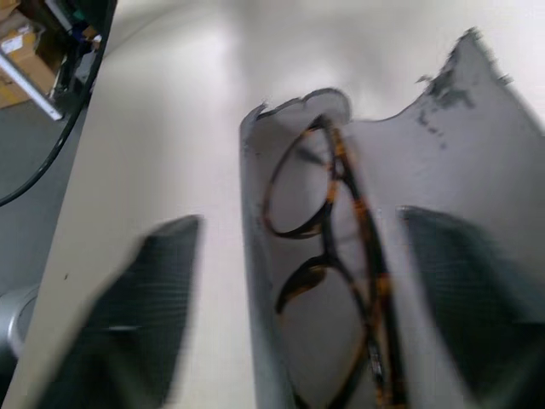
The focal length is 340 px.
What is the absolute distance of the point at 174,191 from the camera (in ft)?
0.592

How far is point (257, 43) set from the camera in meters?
0.233

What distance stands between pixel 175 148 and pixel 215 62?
0.251 feet

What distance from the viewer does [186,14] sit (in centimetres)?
27.4

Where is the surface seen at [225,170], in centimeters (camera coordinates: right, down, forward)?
(-2.3, -1.7, 17.8)

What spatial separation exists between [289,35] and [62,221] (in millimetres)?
187

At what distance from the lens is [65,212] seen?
19.4cm

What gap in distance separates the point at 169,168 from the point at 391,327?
139 millimetres

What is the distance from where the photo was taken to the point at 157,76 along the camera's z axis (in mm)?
240

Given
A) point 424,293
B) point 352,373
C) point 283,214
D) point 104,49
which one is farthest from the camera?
point 104,49

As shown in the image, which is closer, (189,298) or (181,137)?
(189,298)

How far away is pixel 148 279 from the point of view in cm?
6.8

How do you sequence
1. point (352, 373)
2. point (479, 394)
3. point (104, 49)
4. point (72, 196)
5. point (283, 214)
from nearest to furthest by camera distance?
point (479, 394)
point (352, 373)
point (283, 214)
point (72, 196)
point (104, 49)

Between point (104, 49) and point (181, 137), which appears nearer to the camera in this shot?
point (181, 137)

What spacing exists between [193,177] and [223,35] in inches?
5.09

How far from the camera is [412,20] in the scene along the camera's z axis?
211 mm

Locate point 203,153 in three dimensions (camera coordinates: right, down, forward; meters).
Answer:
(-0.037, -0.028, 0.189)

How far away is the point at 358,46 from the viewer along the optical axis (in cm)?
20.9

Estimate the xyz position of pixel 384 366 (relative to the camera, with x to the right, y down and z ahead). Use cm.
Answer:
(4.1, 5.7, 11.7)

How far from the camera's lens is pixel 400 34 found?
8.10 inches

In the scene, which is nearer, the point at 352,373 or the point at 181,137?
the point at 352,373

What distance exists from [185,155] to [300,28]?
12.3 cm
